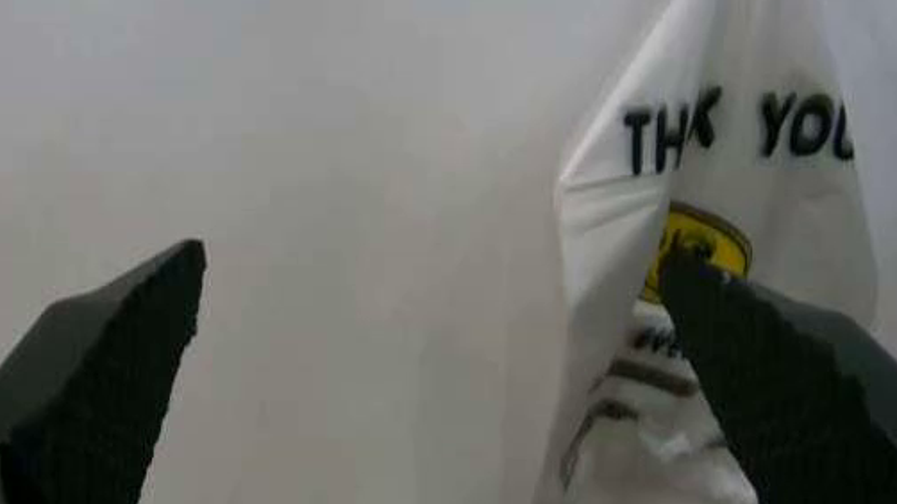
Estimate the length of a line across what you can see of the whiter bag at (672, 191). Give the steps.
Physical size ≈ 22.5 cm
Endpoints: (558, 184), (859, 205)
Size in pixels = √((859 − 558)² + (205 − 184)²) = 302 px
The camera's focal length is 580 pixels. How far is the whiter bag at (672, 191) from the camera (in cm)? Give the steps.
Distance = focal length × physical size / size in pixels = 580 × 22.5 / 302 = 43.2 cm
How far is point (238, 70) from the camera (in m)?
0.403
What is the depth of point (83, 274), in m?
0.431
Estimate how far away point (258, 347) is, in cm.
45.8
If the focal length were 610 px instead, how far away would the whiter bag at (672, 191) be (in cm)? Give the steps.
Distance = focal length × physical size / size in pixels = 610 × 22.5 / 302 = 45.4 cm
